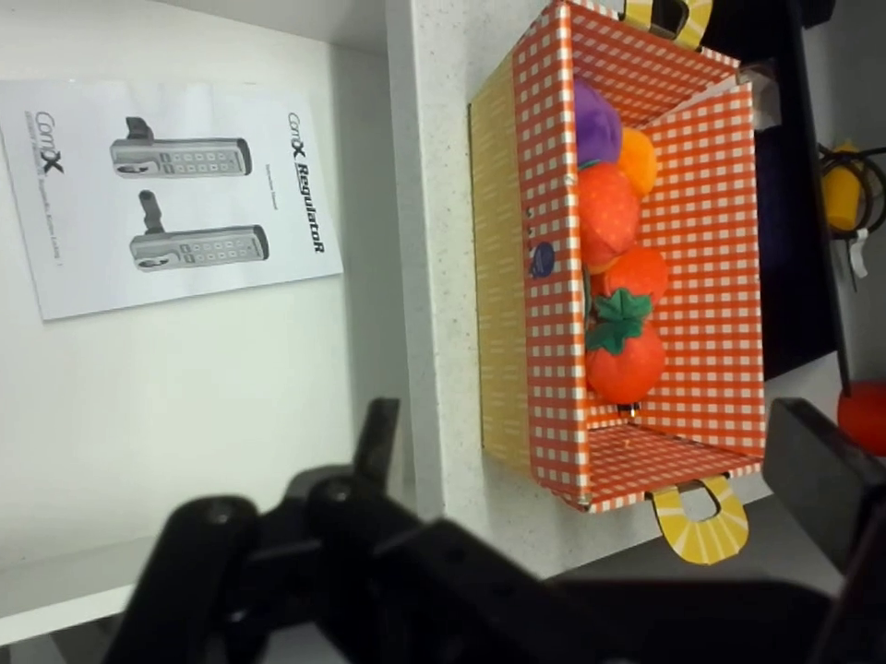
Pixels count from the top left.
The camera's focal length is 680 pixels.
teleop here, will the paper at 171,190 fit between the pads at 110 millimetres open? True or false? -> False.
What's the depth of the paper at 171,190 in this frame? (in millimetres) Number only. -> 457
